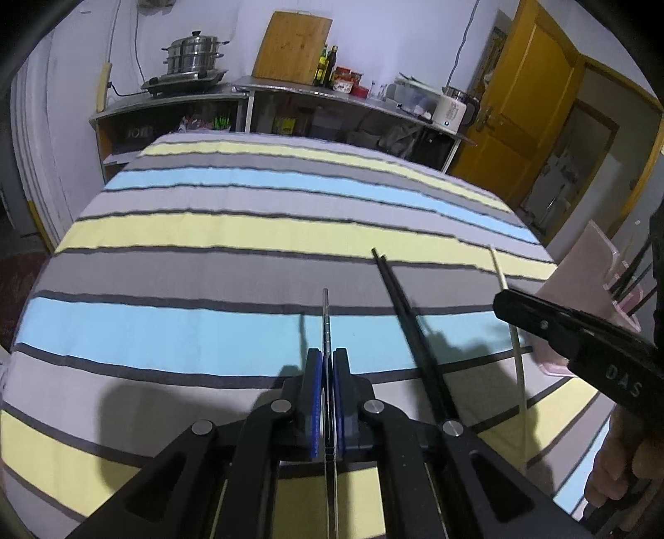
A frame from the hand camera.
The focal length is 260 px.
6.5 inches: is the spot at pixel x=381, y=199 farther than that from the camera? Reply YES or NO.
YES
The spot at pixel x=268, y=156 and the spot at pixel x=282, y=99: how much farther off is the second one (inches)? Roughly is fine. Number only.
27
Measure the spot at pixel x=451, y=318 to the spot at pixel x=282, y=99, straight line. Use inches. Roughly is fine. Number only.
52
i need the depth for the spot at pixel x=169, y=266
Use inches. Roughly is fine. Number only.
6
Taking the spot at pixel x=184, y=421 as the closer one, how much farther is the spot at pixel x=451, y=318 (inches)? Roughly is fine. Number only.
4
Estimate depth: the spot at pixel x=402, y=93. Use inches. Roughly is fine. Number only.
41
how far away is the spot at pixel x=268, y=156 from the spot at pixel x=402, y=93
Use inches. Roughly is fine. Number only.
49
